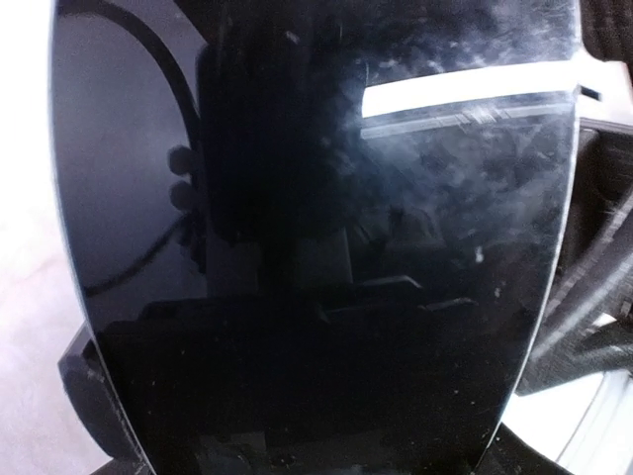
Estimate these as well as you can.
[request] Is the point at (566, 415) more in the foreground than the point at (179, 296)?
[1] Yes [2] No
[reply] 2
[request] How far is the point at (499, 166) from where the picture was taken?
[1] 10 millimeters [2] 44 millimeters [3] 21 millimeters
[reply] 2
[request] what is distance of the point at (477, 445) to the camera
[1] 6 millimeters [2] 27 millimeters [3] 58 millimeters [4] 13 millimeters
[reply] 3
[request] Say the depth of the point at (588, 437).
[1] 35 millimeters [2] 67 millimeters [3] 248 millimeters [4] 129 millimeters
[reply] 3
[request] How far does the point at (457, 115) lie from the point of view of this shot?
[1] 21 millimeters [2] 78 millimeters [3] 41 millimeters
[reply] 3
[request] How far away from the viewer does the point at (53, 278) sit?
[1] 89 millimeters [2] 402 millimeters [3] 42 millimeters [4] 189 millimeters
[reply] 4
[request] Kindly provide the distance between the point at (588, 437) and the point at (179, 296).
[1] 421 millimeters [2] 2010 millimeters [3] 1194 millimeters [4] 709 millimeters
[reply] 1
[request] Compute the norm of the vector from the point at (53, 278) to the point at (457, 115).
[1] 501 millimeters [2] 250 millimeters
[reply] 2
